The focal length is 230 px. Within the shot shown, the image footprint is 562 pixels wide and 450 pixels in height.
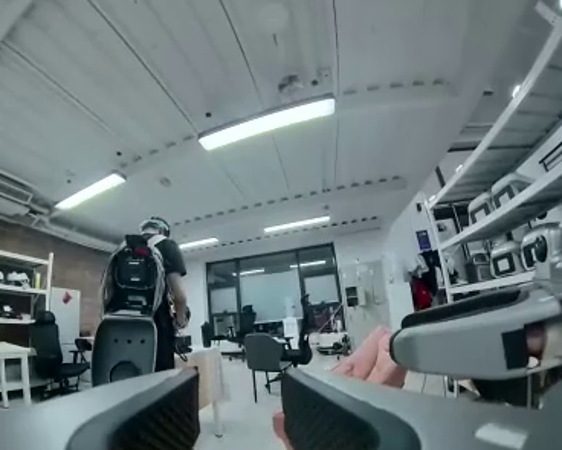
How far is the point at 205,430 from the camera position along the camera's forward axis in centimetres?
142.8

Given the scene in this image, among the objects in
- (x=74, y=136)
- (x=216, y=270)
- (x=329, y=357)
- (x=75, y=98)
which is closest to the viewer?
(x=75, y=98)

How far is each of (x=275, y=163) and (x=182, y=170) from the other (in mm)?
1202

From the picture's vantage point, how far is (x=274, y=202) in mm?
4041

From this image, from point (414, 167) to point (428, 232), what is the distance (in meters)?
2.360

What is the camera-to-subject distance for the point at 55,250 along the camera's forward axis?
106.71 inches

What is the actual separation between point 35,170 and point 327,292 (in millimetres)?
5269

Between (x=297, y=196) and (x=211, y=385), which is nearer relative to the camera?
(x=211, y=385)

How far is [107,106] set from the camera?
159.2 centimetres

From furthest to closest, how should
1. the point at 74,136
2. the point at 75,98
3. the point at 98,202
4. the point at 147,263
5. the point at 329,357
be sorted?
the point at 329,357, the point at 98,202, the point at 74,136, the point at 75,98, the point at 147,263

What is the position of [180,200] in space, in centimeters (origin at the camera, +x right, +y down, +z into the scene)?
(-157.0, -42.0, 342.7)

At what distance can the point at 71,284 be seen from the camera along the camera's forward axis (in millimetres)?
2826

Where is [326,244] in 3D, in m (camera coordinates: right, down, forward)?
(0.973, 0.415, 4.979)

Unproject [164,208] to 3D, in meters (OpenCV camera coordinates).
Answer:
(-1.941, -0.324, 3.542)

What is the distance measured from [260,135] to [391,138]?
1638 mm

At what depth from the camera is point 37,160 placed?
5.708ft

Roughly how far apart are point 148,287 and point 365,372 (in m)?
1.296

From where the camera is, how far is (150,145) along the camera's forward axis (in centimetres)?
221.0

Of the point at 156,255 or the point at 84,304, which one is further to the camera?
the point at 84,304

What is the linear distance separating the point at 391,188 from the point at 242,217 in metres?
2.602

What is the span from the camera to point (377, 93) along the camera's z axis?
2.067 metres

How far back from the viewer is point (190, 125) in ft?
6.962

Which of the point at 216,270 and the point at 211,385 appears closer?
the point at 211,385
